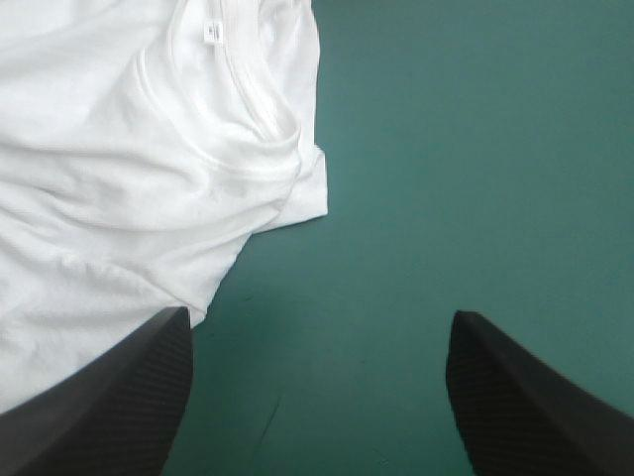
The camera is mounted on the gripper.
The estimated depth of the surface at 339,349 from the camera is 32.3 cm.
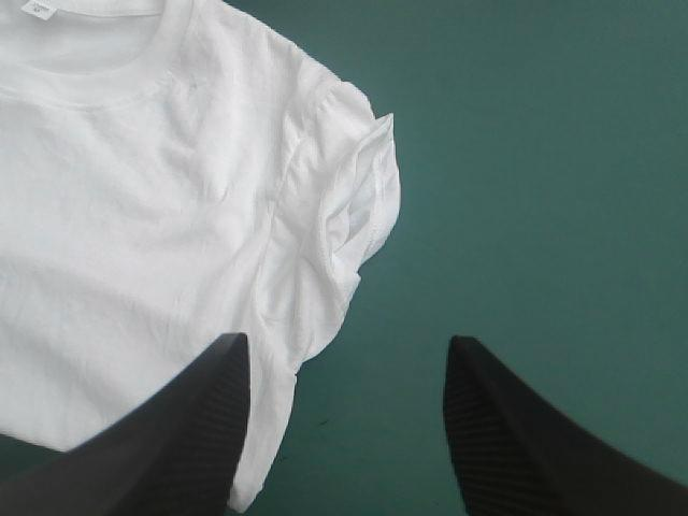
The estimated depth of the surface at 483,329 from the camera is 35.8 cm.
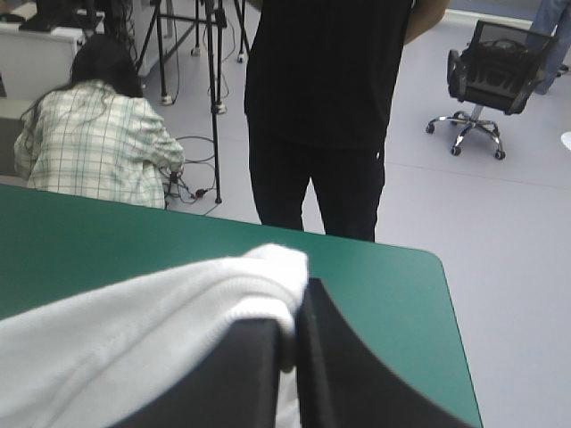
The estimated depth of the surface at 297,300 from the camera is 10.4 cm.
